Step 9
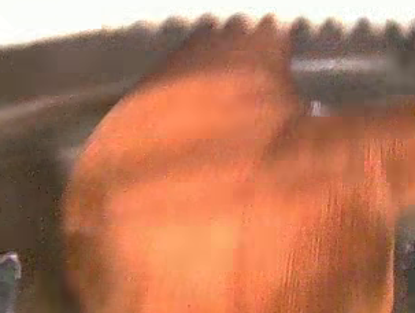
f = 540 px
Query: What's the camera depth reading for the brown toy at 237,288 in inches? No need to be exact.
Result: Roughly 4 in from the viewpoint.
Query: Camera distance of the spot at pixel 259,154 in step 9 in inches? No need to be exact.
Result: Its depth is about 4 in.
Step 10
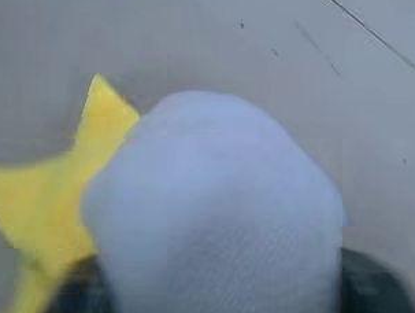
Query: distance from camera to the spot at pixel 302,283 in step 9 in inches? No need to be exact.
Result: Somewhere near 4 in.
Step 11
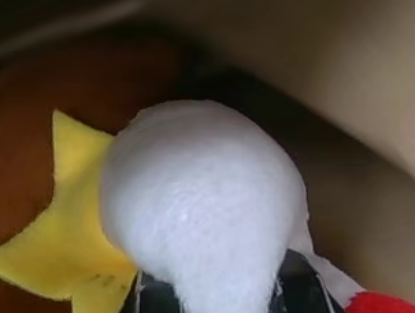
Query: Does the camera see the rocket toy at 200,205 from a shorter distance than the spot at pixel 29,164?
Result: Yes
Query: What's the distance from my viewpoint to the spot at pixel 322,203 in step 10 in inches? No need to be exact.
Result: Around 3 in.
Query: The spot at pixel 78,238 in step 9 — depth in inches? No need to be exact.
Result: I'd estimate 4 in.
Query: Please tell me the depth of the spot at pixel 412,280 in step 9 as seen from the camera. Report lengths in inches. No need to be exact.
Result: Around 4 in.
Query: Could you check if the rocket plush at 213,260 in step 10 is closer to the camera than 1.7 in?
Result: No
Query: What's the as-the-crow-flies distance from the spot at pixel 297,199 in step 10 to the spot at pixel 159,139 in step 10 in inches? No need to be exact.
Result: Looks like 1 in.
